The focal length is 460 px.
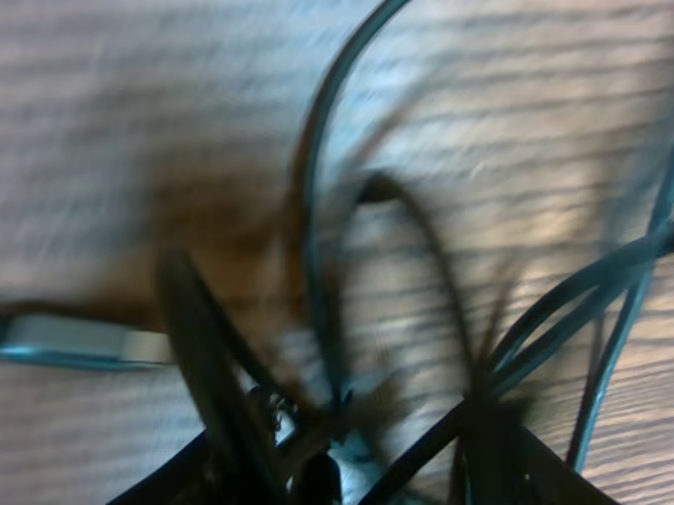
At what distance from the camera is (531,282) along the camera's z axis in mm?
124

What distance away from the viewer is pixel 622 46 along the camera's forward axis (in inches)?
4.58

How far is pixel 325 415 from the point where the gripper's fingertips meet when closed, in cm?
2.9

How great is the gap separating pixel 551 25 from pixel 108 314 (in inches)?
5.06

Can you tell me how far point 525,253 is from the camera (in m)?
0.122

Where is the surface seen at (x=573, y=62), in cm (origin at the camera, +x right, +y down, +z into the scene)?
(6.2, -5.0, 11.5)

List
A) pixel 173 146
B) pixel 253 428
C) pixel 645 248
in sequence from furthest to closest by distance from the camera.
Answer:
pixel 645 248 > pixel 173 146 > pixel 253 428

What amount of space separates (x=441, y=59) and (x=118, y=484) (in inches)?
5.11

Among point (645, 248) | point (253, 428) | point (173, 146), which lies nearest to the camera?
point (253, 428)

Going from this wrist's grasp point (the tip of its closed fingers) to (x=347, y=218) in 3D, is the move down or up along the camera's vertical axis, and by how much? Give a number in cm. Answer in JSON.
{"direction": "up", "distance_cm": 4.2}

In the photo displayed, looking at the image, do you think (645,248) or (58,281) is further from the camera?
(645,248)

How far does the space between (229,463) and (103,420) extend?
5.6 centimetres

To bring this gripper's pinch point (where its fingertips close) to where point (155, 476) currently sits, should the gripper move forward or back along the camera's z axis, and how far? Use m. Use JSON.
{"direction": "back", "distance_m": 0.033}

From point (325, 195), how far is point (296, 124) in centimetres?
1.8

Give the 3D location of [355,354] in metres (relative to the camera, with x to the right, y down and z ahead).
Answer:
(0.005, 0.027, 0.119)

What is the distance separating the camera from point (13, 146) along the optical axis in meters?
0.098

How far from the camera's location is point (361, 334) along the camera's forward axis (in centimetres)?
11.8

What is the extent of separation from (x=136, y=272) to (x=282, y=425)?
0.172ft

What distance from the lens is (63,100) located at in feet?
0.321

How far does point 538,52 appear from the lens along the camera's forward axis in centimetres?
11.3

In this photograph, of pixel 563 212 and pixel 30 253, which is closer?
pixel 30 253

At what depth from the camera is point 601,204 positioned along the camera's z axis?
12.4 cm

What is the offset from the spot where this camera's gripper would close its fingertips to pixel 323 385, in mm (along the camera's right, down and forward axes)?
(-11, 1, 24)

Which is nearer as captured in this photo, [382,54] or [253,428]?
[253,428]

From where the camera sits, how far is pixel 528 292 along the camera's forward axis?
125 millimetres

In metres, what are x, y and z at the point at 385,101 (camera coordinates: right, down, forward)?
(0.012, -0.036, 0.109)

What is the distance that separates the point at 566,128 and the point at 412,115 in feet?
0.145
